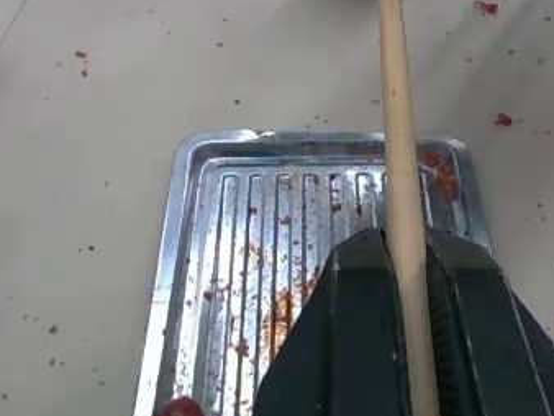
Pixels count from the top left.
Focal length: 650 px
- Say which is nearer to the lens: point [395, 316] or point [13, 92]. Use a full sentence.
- Of point [395, 316] and point [13, 92], the one in front from the camera's view is point [395, 316].
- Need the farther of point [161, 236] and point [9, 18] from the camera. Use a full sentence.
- Measured from the camera, the farther of point [161, 236] and point [9, 18] is point [9, 18].
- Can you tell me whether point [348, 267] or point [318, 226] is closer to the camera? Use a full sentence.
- From the camera's viewpoint, the closer of point [348, 267] and point [318, 226] is point [348, 267].
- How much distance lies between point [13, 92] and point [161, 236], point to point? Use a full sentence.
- The estimated distance from point [161, 236] to point [13, 92] is 148 mm.
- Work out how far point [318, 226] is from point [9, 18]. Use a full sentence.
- The Euclidean distance from point [318, 226] to point [9, 18] measures 270 mm.
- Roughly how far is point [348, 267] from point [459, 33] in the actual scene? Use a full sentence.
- The estimated distance from point [459, 33] to point [348, 267] is 312 mm.
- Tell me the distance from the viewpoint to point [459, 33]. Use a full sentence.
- From where the picture was taken, point [459, 33] is about 356 mm away.
